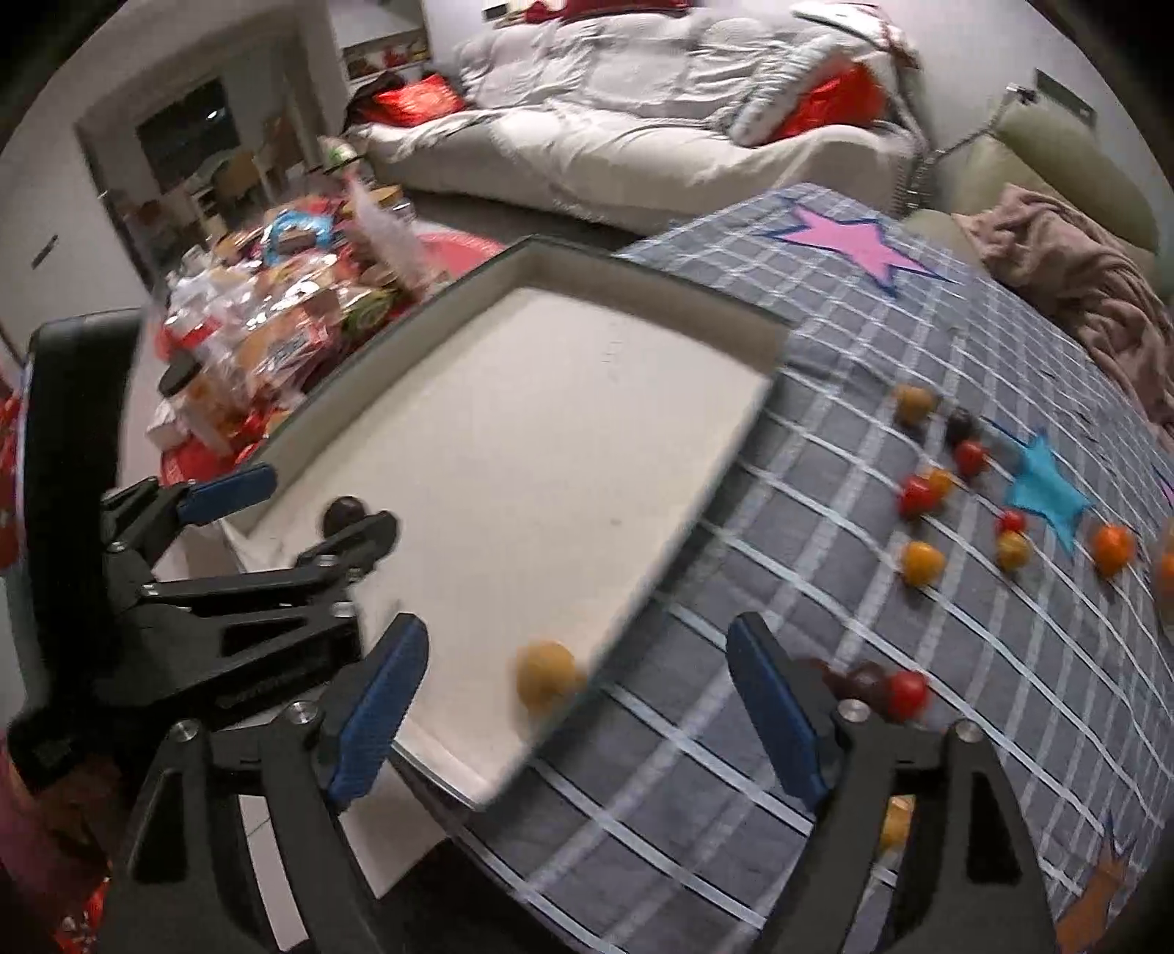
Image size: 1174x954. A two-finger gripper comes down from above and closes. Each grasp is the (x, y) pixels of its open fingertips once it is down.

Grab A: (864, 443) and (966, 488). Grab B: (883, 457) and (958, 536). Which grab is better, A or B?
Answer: B

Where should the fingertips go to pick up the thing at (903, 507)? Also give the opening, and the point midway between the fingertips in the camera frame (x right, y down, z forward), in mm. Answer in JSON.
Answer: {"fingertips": [[900, 468], [942, 528]], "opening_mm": 42, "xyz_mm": [191, -2, 195]}

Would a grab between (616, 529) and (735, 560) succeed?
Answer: Yes

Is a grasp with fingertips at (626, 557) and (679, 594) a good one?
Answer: Yes

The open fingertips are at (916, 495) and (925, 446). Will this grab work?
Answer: No

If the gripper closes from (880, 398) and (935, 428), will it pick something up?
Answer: Yes

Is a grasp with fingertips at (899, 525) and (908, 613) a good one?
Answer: Yes

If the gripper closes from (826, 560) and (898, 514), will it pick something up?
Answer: No

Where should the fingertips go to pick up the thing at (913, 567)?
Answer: [[913, 605], [916, 538]]

